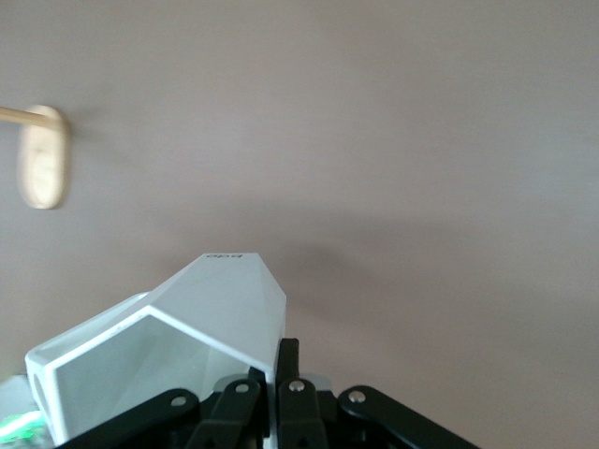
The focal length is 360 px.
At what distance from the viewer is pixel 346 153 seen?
46.9 centimetres

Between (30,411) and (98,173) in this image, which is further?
(30,411)

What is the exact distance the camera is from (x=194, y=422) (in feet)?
0.351

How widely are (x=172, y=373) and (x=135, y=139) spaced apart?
0.575 m

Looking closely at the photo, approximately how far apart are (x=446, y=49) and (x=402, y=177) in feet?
0.493

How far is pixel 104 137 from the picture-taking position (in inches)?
27.38

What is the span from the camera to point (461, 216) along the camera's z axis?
41.1 cm

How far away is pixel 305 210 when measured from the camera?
1.649 feet

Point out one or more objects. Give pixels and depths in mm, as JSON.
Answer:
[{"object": "cup", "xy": [179, 351], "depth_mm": 193}]

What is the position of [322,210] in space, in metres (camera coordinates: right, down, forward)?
(0.028, -0.022, 0.491)

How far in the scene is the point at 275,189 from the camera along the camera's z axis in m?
0.523

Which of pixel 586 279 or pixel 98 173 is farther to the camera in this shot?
pixel 98 173

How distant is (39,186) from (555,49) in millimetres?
944

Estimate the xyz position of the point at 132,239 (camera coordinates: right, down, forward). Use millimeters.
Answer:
(-319, 26, 678)

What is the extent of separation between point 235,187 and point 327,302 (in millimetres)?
221

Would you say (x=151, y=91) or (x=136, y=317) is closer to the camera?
(x=136, y=317)

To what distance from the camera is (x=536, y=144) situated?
1.221ft

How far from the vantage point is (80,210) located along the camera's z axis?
0.748m
